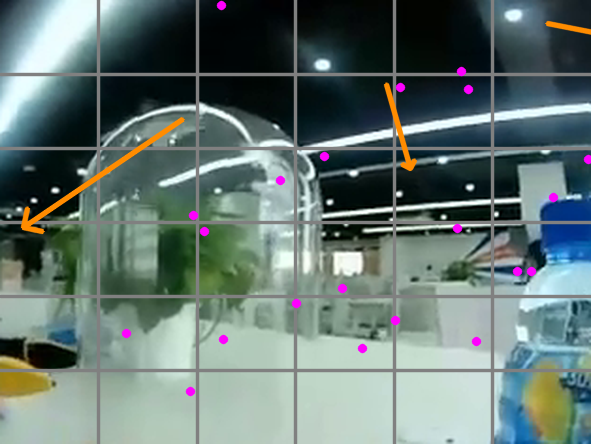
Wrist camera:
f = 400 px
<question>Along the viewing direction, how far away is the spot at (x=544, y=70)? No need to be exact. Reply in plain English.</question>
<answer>The spot at (x=544, y=70) sits 273 cm from the camera.</answer>
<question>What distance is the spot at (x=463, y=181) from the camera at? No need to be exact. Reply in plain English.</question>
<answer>The estimated depth of the spot at (x=463, y=181) from the camera is 498 cm.</answer>
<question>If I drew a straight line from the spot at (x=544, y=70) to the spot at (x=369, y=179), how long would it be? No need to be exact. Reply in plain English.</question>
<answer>The estimated distance from the spot at (x=369, y=179) to the spot at (x=544, y=70) is 289 cm.</answer>
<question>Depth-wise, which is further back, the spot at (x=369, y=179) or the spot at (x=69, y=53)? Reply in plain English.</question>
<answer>Between the spot at (x=369, y=179) and the spot at (x=69, y=53), the object deeper in the scene is the spot at (x=369, y=179).</answer>
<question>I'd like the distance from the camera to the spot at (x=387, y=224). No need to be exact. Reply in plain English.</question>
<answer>The estimated depth of the spot at (x=387, y=224) from the camera is 518 cm.</answer>
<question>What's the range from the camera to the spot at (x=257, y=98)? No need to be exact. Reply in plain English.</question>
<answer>The spot at (x=257, y=98) sits 351 cm from the camera.</answer>
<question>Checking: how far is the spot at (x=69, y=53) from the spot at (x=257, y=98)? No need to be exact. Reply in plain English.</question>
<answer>The distance of the spot at (x=69, y=53) from the spot at (x=257, y=98) is about 170 cm.</answer>
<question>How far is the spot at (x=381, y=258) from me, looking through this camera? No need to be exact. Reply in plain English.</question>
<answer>The distance from the camera to the spot at (x=381, y=258) is 519 cm.</answer>
